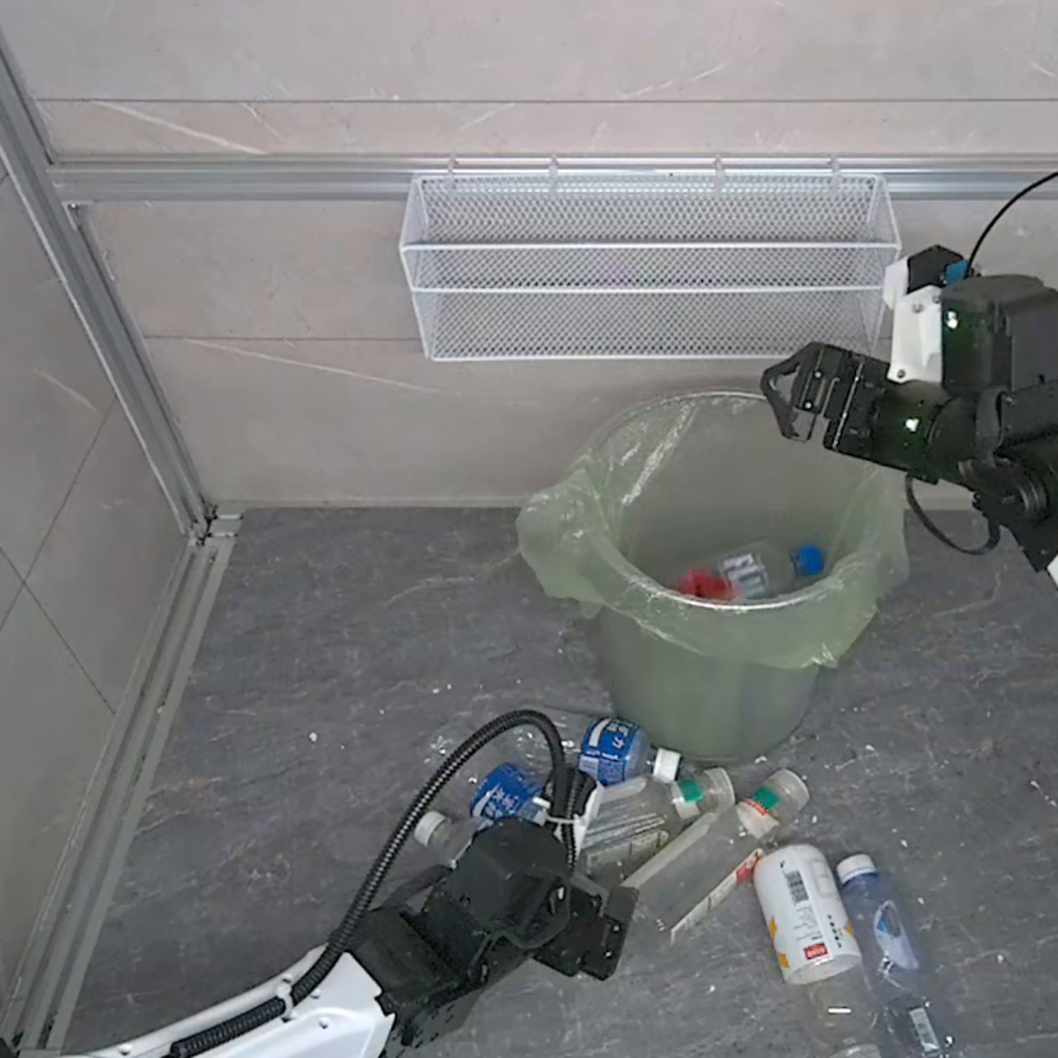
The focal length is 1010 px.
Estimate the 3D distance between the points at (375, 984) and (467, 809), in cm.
35.2
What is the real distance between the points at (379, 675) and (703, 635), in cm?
42.1
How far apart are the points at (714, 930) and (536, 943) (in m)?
0.27
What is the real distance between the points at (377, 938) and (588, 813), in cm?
19.8
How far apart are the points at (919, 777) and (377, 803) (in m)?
0.53
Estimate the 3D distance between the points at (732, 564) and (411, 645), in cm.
37.6
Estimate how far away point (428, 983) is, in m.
0.60
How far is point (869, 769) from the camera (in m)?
1.01
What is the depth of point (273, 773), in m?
1.01
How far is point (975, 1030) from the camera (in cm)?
85.2
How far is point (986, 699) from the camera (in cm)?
105.3
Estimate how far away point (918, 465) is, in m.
0.66
